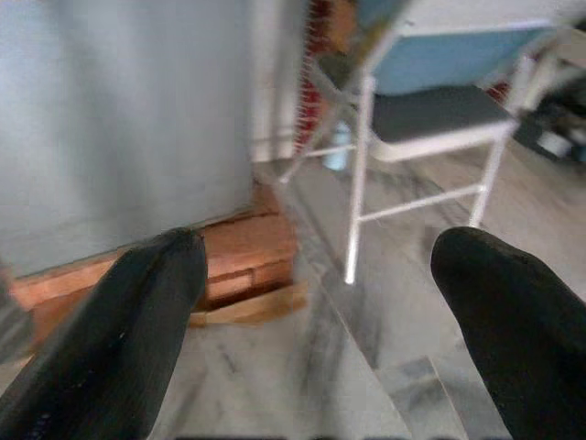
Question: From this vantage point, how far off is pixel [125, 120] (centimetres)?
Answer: It's roughly 52.0 cm from the lens.

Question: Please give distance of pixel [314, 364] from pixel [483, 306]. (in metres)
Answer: Roughly 0.778 m in a straight line.

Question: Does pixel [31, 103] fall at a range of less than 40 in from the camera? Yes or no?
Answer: Yes.

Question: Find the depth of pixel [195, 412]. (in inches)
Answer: It's 28.1 in away.

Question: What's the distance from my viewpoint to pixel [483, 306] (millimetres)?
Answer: Roughly 82 mm.

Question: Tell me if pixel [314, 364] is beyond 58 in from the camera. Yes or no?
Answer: No.

